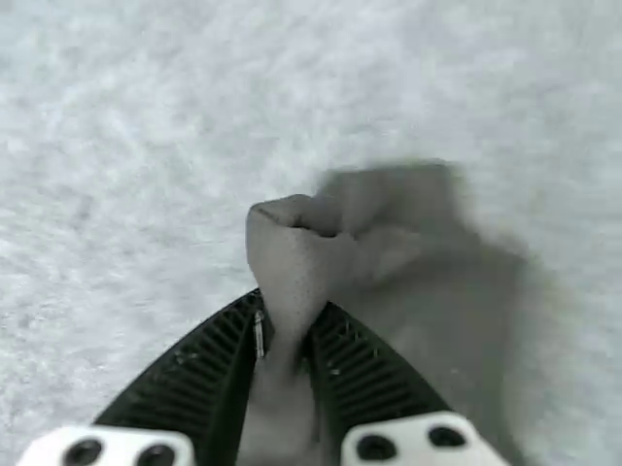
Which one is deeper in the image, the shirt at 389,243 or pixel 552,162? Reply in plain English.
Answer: Of pixel 552,162 and the shirt at 389,243, the one sitting further away is pixel 552,162.
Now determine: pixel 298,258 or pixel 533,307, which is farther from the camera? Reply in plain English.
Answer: In terms of distance to the camera, between pixel 298,258 and pixel 533,307 the larger belongs to pixel 533,307.
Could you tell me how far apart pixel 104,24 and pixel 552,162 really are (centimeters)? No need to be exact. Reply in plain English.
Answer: Going straight from pixel 104,24 to pixel 552,162 covers 22 cm.
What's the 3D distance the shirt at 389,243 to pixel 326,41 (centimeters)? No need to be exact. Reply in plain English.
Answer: The estimated distance from pixel 326,41 to the shirt at 389,243 is 10 cm.
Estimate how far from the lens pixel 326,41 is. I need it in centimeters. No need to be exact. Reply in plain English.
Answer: The depth of pixel 326,41 is 21 cm.
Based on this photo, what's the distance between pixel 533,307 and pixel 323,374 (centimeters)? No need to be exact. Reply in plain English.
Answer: The straight-line distance between pixel 533,307 and pixel 323,374 is 17 cm.
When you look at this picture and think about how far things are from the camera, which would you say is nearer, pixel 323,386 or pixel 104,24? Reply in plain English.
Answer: Weighing pixel 323,386 against pixel 104,24 for camera distance, the nearer is pixel 323,386.
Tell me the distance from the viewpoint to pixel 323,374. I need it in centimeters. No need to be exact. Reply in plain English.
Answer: From the lens, pixel 323,374 is about 9 cm away.
